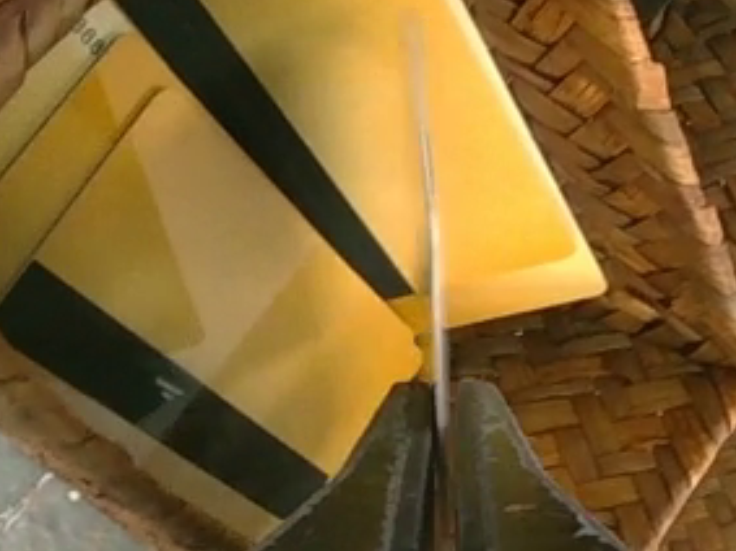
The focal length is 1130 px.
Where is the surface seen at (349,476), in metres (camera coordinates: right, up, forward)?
(-0.002, -0.020, 0.110)

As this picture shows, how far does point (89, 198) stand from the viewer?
0.589 ft

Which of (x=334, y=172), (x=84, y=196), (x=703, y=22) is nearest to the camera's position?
(x=84, y=196)

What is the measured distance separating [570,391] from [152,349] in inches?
3.46

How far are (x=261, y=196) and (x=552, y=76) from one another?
0.182 feet

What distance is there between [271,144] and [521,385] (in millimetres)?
80

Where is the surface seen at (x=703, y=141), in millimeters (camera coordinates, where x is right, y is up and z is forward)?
(79, 32, 259)

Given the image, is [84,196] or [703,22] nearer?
[84,196]

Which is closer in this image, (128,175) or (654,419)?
(128,175)

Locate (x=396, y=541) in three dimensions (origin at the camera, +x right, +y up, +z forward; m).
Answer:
(0.003, -0.022, 0.094)

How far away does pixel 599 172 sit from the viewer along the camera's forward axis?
0.631 feet

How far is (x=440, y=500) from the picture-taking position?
113 millimetres

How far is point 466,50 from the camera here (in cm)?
18.1

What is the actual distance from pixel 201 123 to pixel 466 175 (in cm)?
4.8

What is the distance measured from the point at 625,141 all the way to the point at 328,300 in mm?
68

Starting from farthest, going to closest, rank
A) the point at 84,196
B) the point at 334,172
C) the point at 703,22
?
1. the point at 703,22
2. the point at 334,172
3. the point at 84,196

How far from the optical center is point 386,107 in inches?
7.55

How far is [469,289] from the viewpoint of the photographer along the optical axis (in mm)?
228

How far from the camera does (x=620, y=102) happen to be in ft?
0.559

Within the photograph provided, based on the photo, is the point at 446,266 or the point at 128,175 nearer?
the point at 128,175

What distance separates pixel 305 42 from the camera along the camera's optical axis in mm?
183

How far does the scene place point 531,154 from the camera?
0.198 meters

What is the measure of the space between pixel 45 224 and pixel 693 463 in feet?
0.405
